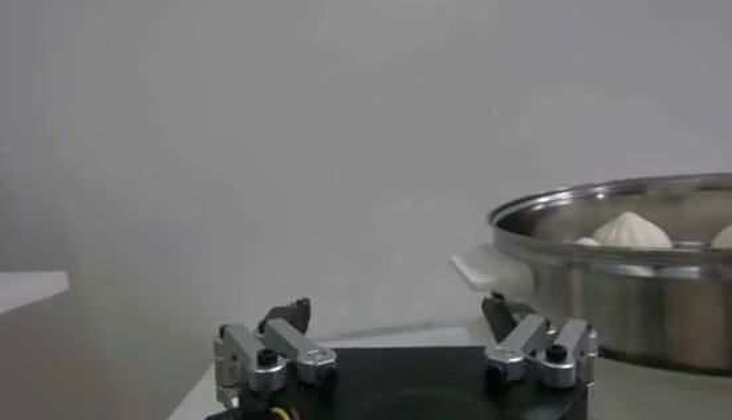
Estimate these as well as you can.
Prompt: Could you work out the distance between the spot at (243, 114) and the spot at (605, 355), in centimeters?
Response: Around 56.1 cm.

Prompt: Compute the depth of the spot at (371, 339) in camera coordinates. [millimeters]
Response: Around 679 mm.

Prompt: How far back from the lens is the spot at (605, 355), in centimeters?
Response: Around 26.1 cm.

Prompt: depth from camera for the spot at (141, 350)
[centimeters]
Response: Around 73.1 cm.

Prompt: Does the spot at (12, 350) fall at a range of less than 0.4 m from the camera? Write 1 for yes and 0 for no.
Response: 0

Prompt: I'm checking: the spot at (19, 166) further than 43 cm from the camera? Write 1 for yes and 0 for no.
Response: 1

